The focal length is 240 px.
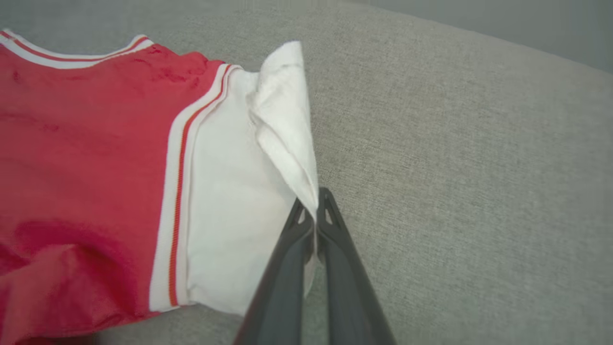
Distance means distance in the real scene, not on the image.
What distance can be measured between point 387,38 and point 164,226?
8.77 inches

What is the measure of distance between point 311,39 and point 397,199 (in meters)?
0.15

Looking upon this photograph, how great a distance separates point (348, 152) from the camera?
0.15m

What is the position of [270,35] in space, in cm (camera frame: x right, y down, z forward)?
(-3.0, -11.7, 19.9)

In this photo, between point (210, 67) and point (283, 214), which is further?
point (210, 67)

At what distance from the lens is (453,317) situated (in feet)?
0.39

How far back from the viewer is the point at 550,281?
0.13m

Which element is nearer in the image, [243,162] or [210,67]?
[243,162]

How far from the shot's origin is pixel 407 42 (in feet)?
0.66

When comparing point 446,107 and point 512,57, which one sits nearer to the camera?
point 446,107

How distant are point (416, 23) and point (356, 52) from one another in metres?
0.08

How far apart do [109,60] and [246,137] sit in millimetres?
134

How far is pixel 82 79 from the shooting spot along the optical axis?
16.6 cm

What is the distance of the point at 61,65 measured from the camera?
0.17 metres

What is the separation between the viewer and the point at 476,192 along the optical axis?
0.475 ft

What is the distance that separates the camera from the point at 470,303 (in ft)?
0.40

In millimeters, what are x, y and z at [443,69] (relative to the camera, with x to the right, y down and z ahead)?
(111, -83, 187)
